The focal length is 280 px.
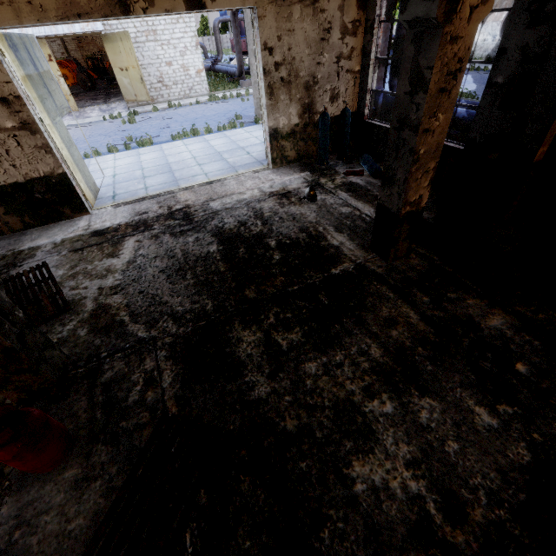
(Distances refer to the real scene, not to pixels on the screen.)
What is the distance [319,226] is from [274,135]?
13.4 feet

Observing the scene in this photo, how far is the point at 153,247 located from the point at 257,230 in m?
2.39

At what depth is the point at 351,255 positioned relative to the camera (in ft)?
18.0

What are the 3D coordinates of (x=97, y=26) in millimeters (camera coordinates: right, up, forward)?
(-11338, 15818, 17484)

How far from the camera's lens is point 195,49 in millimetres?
21094

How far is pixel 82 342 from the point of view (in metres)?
4.40

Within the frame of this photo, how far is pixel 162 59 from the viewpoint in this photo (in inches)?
813

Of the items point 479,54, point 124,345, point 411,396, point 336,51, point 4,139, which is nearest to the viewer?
point 411,396

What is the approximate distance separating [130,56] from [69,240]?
18.9 m

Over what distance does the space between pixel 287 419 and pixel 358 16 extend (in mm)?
10113

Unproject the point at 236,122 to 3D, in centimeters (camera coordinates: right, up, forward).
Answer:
(-217, 821, 1463)

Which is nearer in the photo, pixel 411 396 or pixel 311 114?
pixel 411 396

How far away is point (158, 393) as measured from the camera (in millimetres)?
3662

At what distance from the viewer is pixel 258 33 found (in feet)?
23.0

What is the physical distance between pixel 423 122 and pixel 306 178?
500 centimetres

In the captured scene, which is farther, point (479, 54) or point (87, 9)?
point (479, 54)

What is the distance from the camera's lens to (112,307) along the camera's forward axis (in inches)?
195

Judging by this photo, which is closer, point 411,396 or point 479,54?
point 411,396

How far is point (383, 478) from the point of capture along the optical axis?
110 inches

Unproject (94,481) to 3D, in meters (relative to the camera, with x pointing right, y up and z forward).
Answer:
(-1.96, -2.18, 2.97)

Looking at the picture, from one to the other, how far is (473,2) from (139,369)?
5.98 m

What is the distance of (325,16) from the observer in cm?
735

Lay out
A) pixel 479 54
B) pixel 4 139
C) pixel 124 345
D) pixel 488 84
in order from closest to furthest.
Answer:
pixel 124 345 → pixel 488 84 → pixel 4 139 → pixel 479 54
